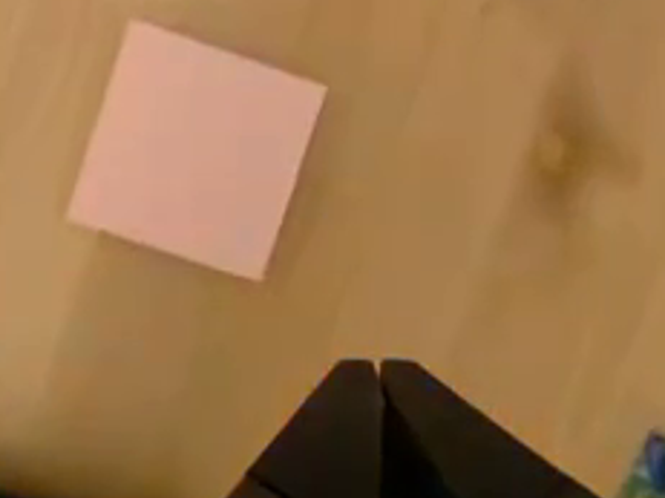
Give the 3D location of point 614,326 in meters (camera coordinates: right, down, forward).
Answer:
(0.111, 0.031, 0.373)

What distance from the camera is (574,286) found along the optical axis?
36.9 cm

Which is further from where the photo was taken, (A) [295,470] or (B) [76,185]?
(B) [76,185]

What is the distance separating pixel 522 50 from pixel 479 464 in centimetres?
30.2

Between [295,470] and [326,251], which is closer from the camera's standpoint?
[295,470]

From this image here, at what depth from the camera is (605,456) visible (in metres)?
0.378

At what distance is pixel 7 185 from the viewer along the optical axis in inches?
13.28

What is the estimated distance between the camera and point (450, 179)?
0.359 metres

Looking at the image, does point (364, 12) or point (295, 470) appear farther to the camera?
point (364, 12)

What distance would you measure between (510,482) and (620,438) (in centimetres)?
32.5

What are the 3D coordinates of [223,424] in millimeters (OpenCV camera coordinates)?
(-42, 67, 356)

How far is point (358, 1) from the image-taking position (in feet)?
1.142

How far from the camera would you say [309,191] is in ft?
1.154

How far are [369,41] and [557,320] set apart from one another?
0.428 ft

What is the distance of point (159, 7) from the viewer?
33.9 centimetres

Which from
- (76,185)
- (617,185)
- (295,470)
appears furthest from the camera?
(617,185)

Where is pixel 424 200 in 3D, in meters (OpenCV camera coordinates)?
(0.035, -0.019, 0.358)

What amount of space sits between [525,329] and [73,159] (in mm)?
185

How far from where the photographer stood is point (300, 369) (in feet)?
1.174

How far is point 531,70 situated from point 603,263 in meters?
0.080

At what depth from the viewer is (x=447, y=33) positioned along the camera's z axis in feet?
1.159

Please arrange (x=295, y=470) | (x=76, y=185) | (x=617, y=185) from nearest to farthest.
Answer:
1. (x=295, y=470)
2. (x=76, y=185)
3. (x=617, y=185)

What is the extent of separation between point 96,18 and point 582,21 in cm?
18.3
